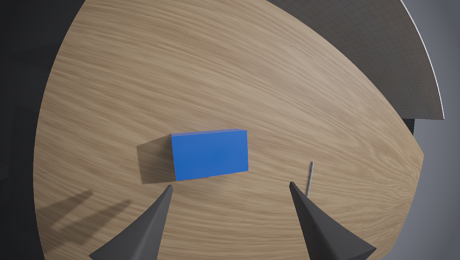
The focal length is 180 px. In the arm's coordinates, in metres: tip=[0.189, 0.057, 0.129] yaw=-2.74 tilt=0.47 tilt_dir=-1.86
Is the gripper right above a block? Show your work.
Block: pixel (210, 153)
Where the gripper would land: (212, 166)
Gap right in the image ≈ -0.002 m
Gap up in the image ≈ 0.015 m
Image right, in the arm's axes = (cos(yaw), sin(yaw)) = (cos(-2.74), sin(-2.74)) = (-0.920, -0.391)
Image up, in the arm's axes = (-sin(yaw), cos(yaw)) = (0.391, -0.920)
Move = gap right · image right + gap up · image up = -0.002 · (-0.920, -0.391) + 0.015 · (0.391, -0.920) = (0.008, -0.013) m
Target = tip + move = (0.189, 0.057) + (0.008, -0.013) = (0.197, 0.044) m
Length of the move = √(0.008² + (-0.013)²) = 0.015 m
Lined up (within 0.02 m)? 0.015 < 0.02, so yes
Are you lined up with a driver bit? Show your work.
Driver bit: pixel (310, 179)
Where the gripper would land: (212, 166)
Gap right in the image ≈ 0.181 m
Gap up in the image ≈ -0.056 m
Image right, in the arm's axes = (cos(yaw), sin(yaw)) = (cos(-2.74), sin(-2.74)) = (-0.920, -0.391)
Image up, in the arm's axes = (-sin(yaw), cos(yaw)) = (0.391, -0.920)
Move = gap right · image right + gap up · image up = 0.181 · (-0.920, -0.391) + (-0.056) · (0.391, -0.920) = (-0.188, -0.019) m
Target = tip + move = (0.189, 0.057) + (-0.188, -0.019) = (0.001, 0.038) m
Length of the move = √((-0.188)² + (-0.019)²) = 0.189 m
Lined up (within 0.02 m)? 0.189 ≥ 0.02, so no
